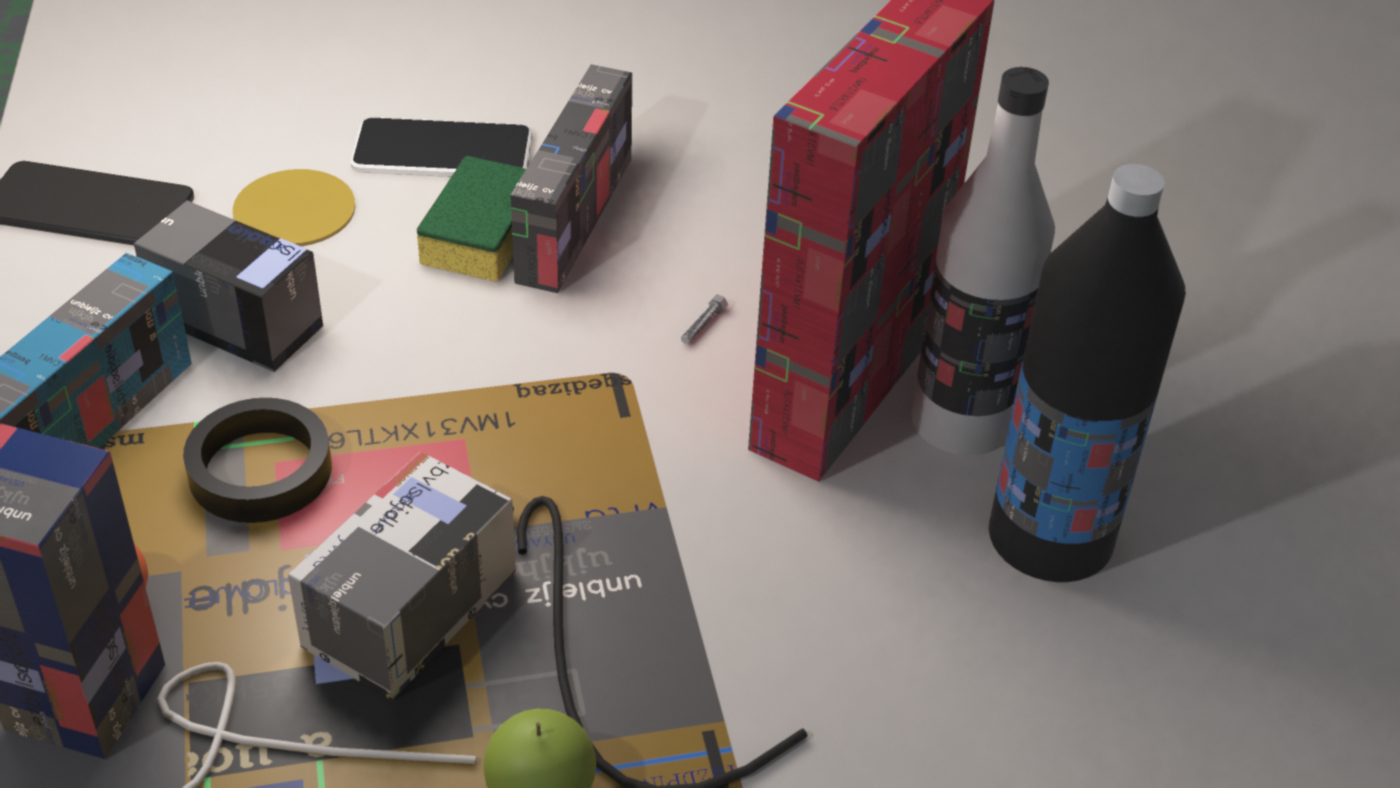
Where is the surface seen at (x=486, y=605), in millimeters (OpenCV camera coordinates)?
(-142, 141, 1253)

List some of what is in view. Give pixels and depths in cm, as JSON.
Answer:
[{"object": "bolt", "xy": [705, 317], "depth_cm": 145.6}]

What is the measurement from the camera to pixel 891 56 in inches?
47.71

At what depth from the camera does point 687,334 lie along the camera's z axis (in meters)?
1.440

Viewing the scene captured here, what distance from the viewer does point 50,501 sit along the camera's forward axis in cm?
104.1

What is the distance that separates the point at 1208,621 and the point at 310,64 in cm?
93.5

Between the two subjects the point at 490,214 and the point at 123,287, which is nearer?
the point at 123,287

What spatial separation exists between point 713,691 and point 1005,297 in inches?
12.93

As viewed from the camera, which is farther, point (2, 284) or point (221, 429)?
point (2, 284)

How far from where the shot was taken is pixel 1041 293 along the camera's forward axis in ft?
3.800

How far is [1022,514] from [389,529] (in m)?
0.418

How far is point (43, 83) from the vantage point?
5.458ft

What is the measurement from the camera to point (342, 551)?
3.891ft

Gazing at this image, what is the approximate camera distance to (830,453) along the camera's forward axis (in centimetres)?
134.2

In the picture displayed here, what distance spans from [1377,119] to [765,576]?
796 mm

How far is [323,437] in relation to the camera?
4.352 feet

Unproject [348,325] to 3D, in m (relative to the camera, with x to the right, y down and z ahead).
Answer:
(-0.271, -0.053, 1.448)

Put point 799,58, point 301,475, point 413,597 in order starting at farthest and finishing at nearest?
point 799,58 → point 301,475 → point 413,597
